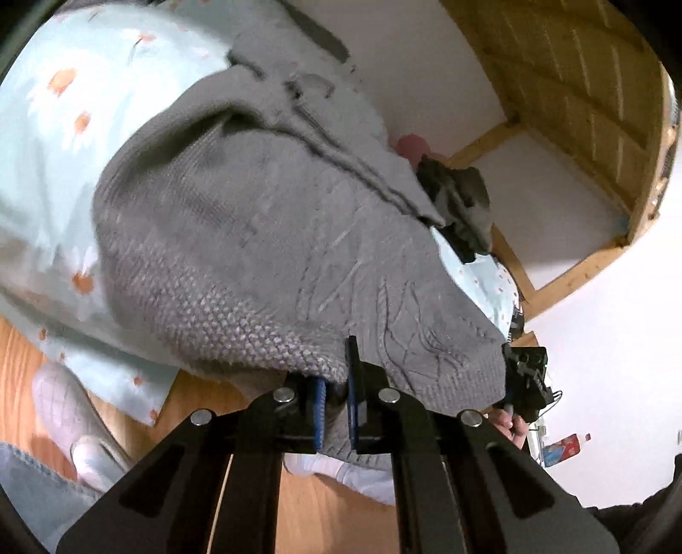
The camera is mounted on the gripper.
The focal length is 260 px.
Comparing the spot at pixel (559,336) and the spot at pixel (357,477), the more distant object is the spot at pixel (559,336).
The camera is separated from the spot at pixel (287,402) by 8 cm.
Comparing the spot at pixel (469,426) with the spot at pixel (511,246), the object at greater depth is the spot at pixel (511,246).
